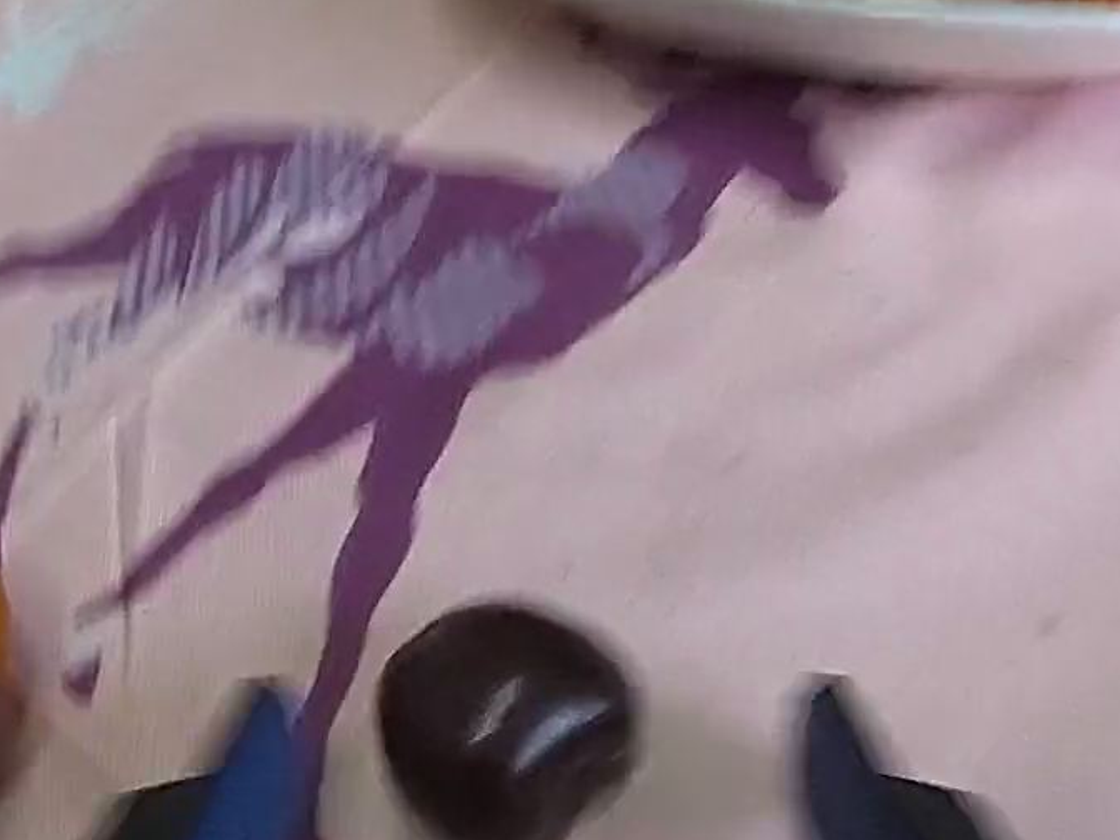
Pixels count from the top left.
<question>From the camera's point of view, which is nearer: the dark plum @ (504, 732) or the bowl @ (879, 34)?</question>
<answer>The dark plum.</answer>
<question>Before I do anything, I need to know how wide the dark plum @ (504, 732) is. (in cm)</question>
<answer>Approximately 3.1cm.</answer>
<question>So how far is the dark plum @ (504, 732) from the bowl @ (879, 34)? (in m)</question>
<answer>Approximately 0.145m.</answer>
